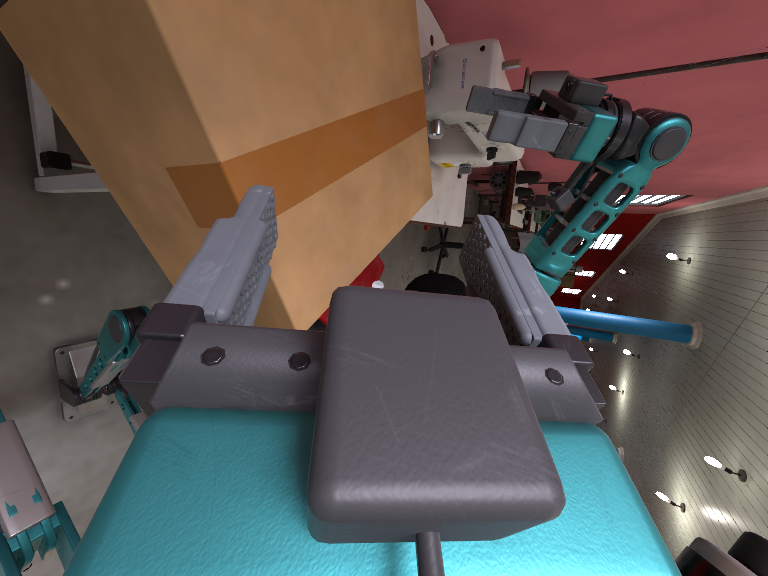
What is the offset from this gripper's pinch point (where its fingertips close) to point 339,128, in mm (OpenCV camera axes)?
(-33, -103, 107)

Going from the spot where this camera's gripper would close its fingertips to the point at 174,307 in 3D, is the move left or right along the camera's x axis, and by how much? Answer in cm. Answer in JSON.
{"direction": "left", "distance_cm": 5.1}

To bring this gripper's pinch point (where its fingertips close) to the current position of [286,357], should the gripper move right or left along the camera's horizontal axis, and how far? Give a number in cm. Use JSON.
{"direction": "left", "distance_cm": 1.7}

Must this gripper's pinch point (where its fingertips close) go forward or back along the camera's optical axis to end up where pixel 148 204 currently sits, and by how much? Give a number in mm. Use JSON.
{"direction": "forward", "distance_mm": 86}

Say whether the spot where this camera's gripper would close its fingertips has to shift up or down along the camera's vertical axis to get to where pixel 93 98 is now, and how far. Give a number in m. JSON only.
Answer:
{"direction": "up", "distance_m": 0.088}

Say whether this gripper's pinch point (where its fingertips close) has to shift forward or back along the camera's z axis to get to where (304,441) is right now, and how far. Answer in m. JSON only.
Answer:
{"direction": "back", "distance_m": 0.099}

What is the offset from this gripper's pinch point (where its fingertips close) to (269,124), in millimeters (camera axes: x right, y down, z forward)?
(-70, -75, 47)

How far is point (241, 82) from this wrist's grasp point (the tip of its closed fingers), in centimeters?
12.2

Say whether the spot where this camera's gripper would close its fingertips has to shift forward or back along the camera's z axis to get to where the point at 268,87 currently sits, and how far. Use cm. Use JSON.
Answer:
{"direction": "forward", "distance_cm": 4.3}

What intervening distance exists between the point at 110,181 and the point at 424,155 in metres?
0.339

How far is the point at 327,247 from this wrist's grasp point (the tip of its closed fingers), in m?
0.124

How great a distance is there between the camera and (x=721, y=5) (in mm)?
815

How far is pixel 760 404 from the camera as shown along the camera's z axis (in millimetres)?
2815

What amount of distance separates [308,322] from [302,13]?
222 mm

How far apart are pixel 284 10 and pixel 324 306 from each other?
0.210 metres

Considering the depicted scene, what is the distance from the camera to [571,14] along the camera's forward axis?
2.876 ft

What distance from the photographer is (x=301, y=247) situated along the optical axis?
0.243 metres

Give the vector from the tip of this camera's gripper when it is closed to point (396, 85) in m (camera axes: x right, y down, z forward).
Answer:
(0.018, -0.187, 0.181)

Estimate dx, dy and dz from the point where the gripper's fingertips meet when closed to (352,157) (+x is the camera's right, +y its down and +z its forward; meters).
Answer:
(-0.024, -0.088, 0.129)

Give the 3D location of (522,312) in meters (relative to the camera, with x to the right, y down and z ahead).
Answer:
(0.047, 0.008, 0.107)
